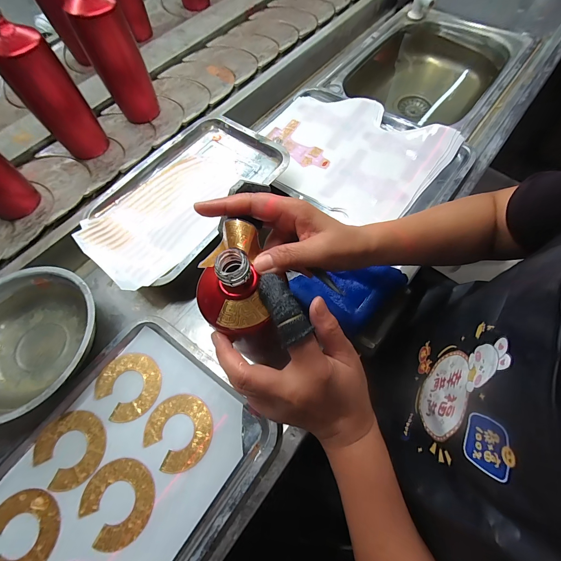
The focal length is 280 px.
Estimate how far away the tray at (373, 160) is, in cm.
50.9
